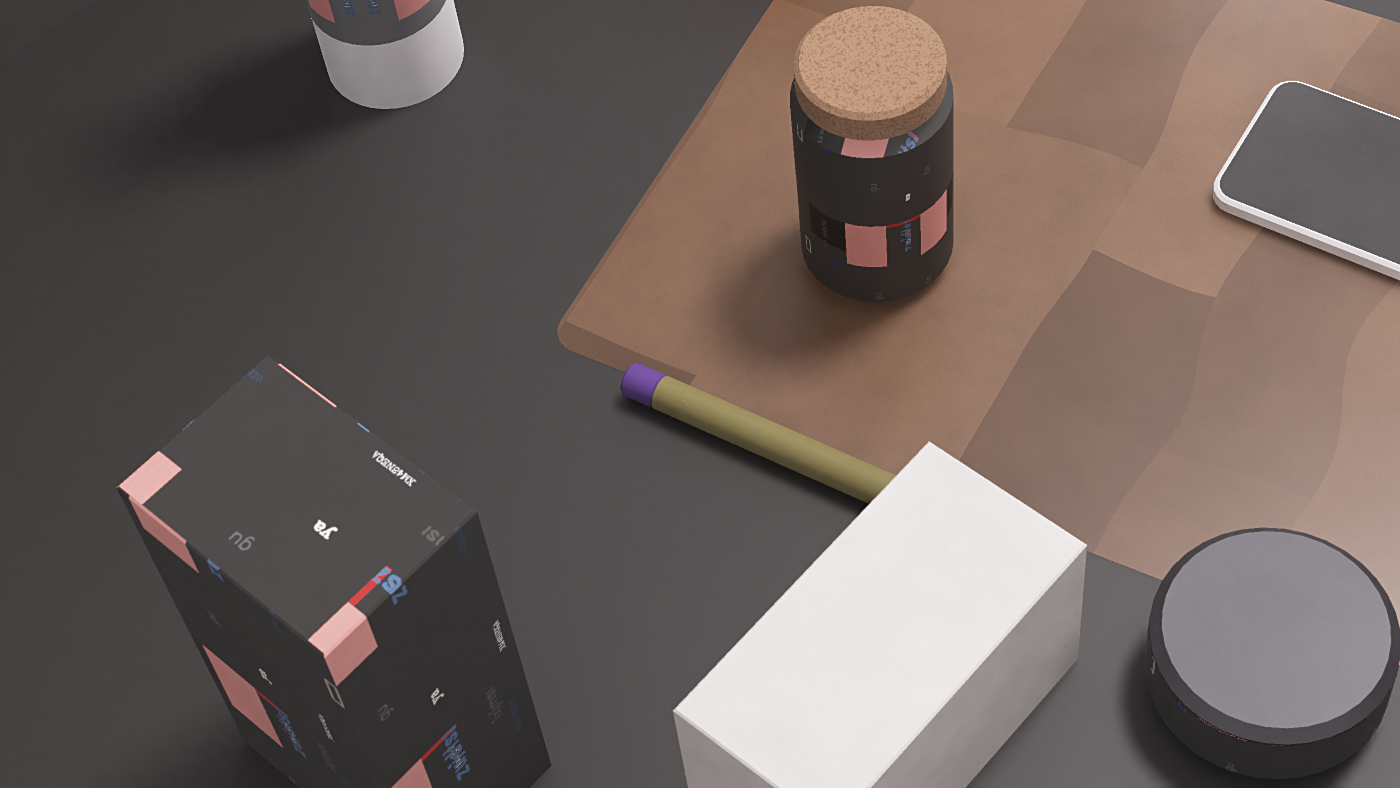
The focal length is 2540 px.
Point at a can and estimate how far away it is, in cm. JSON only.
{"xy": [1271, 653], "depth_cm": 86.3}
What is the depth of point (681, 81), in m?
1.079
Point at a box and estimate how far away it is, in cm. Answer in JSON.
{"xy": [336, 596], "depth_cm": 74.6}
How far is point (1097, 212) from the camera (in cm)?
102.0
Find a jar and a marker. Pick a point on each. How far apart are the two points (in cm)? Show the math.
Jar: pixel (874, 152), depth: about 92.4 cm
Marker: pixel (755, 433), depth: about 95.8 cm
Difference across the image: about 11.1 cm
Depth difference = 95.8 - 92.4 = 3.4 cm
Total distance = sqrt(difference across the image^2 + depth difference^2) = sqrt(11.1^2 + 3.4^2) = 11.6 cm
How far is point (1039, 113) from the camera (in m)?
1.052
